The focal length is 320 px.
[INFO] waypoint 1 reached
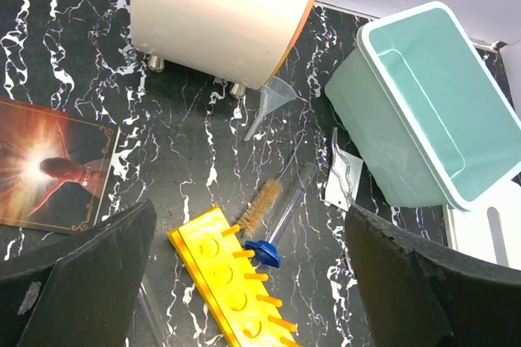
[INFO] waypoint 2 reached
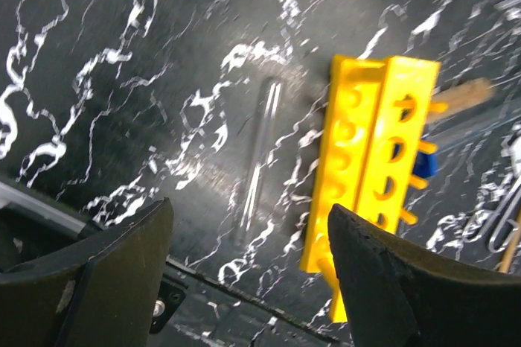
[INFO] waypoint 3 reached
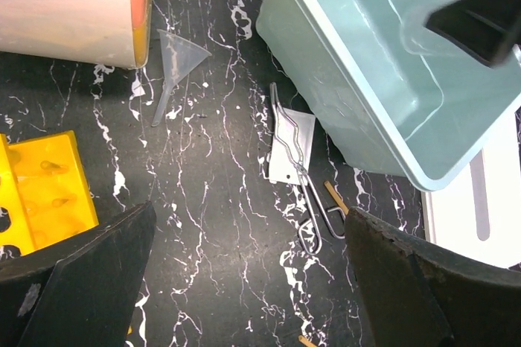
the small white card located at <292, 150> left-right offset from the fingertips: right by 55 millimeters
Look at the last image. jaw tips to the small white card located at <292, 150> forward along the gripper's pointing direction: 216 millimeters
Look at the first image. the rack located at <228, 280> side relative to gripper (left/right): left
